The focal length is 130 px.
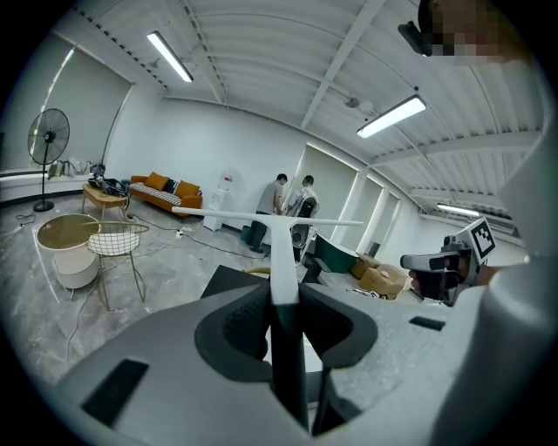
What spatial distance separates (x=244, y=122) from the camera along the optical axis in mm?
2425

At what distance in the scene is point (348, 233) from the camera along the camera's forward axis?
3.299 meters

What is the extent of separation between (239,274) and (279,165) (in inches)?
102.62

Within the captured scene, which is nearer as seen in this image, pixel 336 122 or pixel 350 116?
pixel 350 116

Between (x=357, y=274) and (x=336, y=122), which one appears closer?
(x=336, y=122)

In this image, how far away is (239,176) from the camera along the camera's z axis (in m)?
2.640

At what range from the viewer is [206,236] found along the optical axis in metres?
2.115

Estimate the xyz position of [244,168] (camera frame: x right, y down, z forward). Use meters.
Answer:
(-0.784, -1.112, 2.624)

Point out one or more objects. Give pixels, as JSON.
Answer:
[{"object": "blade", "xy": [235, 214]}, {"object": "handle", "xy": [282, 261]}]

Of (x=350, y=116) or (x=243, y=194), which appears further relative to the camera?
(x=243, y=194)

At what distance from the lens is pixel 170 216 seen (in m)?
2.142

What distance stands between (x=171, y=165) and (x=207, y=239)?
2.054m

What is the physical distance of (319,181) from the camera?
2938 mm

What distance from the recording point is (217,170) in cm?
256.0

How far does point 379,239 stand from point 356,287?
202.9 centimetres

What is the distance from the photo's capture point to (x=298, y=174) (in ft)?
9.299

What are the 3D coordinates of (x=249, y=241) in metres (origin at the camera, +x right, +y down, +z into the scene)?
(-0.605, 0.402, 2.446)

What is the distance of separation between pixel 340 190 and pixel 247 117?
2.778m
